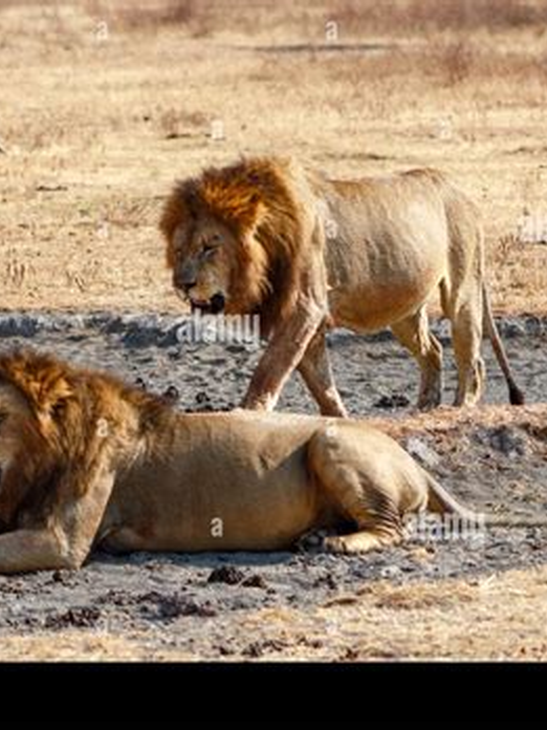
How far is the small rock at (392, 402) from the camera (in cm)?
1304.7
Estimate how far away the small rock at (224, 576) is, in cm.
927.3
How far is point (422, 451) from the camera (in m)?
11.000
